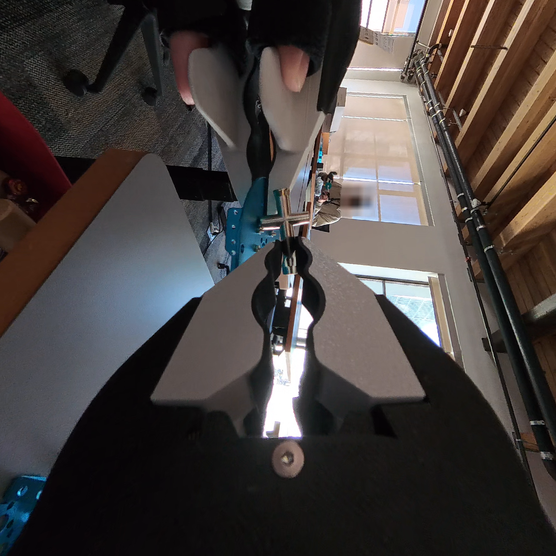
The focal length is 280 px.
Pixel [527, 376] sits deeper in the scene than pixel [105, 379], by 240 centimetres.
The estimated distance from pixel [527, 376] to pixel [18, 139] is 381 centimetres.
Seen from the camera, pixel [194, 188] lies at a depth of 77 centimetres.
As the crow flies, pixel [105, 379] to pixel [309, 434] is 178 centimetres.
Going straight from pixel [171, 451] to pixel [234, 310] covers 4 centimetres.
